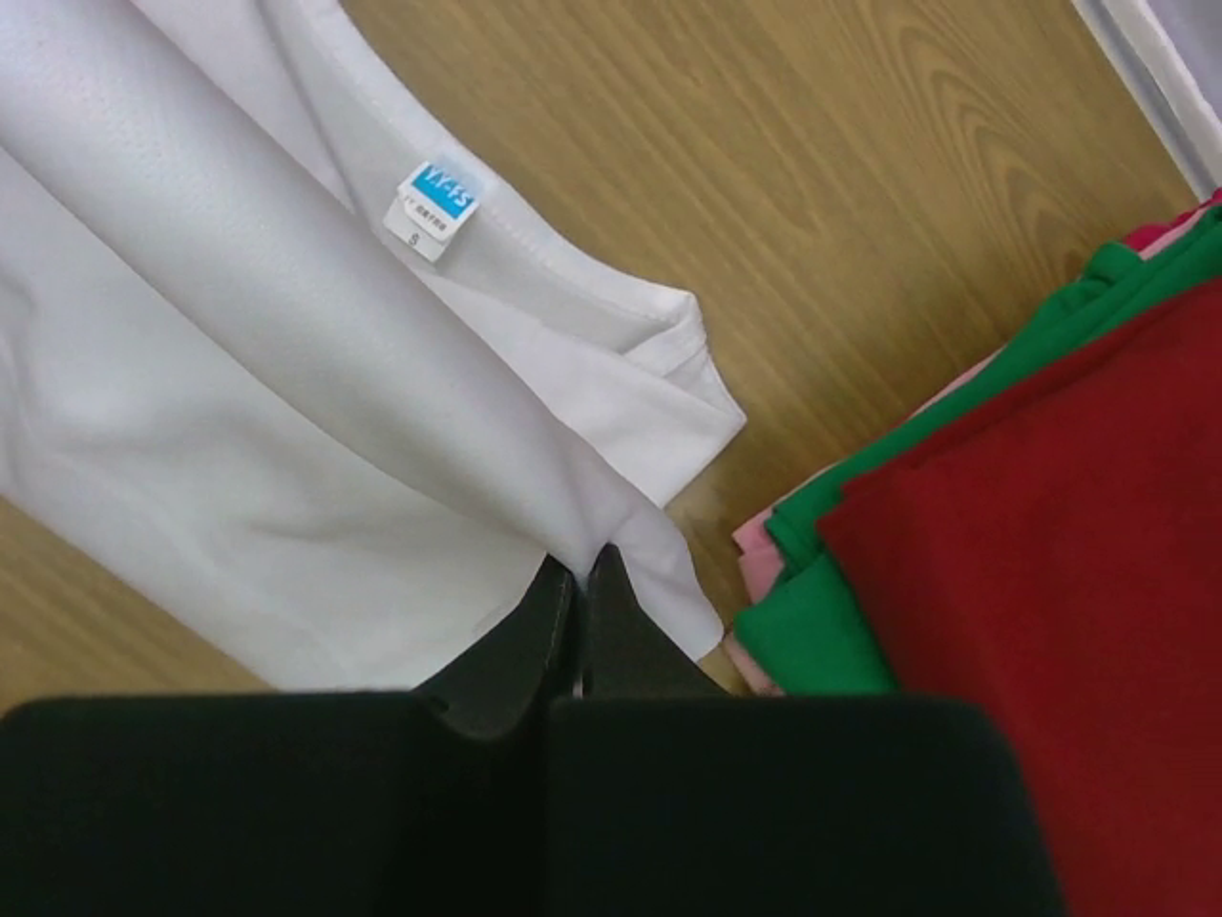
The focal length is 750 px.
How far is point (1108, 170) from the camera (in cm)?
29.5
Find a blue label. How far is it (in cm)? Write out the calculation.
Position in the image: (434, 182)
Endpoints: (421, 173), (466, 208)
Size in the image = √((466 − 421)² + (208 − 173)²) = 57 px
Actual size ≈ 1.8 cm
Distance = focal length × actual size ÷ size in the image = 750 × 1.8 ÷ 57 = 23.7 cm
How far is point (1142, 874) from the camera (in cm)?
17.3
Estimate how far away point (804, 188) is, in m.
0.275
